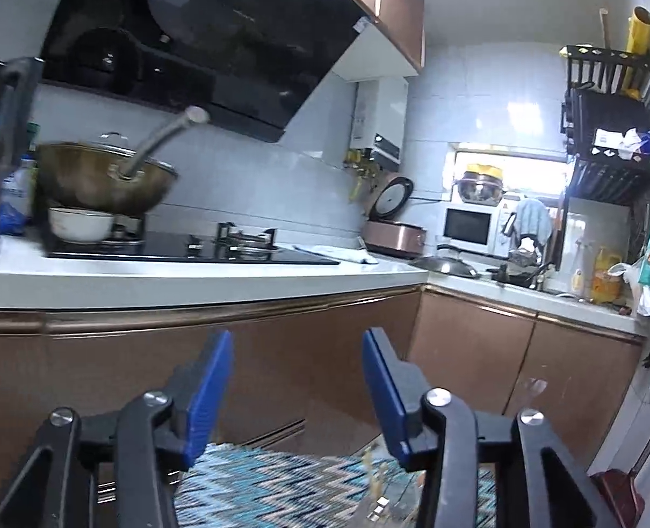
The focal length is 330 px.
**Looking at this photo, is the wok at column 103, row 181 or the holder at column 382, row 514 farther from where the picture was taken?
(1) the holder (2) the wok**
(2)

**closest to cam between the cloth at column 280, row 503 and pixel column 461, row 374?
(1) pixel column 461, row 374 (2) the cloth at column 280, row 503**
(2)

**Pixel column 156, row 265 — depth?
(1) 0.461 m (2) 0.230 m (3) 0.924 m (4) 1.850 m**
(1)

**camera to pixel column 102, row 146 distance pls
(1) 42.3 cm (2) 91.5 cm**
(1)

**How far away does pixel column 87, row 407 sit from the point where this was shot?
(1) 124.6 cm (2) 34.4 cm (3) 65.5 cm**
(2)

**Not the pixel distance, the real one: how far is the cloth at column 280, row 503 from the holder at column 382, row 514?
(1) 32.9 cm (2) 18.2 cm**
(2)

